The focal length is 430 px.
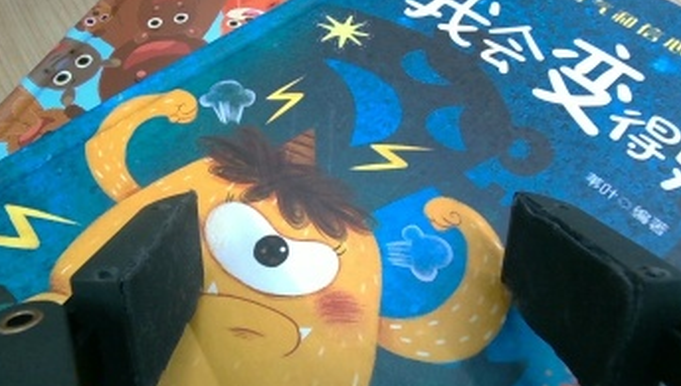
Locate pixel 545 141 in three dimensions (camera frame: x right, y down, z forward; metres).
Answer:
(0.059, -0.015, 0.127)

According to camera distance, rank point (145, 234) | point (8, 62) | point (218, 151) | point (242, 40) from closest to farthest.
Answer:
point (145, 234)
point (218, 151)
point (242, 40)
point (8, 62)

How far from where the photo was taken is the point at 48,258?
103mm

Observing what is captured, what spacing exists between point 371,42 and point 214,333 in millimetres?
103

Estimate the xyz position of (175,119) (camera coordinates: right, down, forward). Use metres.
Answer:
(-0.049, -0.022, 0.126)

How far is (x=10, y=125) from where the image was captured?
0.132 meters

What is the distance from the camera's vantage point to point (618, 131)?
0.427ft

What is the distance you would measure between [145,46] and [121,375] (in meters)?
0.128

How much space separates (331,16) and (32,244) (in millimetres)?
116

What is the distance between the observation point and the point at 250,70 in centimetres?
13.7

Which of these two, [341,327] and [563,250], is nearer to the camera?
[563,250]

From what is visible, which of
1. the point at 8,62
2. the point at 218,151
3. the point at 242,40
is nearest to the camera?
the point at 218,151

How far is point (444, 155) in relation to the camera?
12.3cm

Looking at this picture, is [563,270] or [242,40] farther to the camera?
[242,40]

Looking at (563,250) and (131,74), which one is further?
(131,74)

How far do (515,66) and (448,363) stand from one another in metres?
0.097

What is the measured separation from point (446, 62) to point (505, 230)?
60mm

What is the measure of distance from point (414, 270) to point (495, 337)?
0.023 meters

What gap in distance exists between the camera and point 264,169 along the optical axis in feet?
0.389

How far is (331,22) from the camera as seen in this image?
0.149 meters

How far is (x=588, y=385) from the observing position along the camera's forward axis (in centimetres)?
6.9

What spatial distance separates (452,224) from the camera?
4.43 inches

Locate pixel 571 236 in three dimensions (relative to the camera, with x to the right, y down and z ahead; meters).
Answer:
(0.039, 0.007, 0.075)
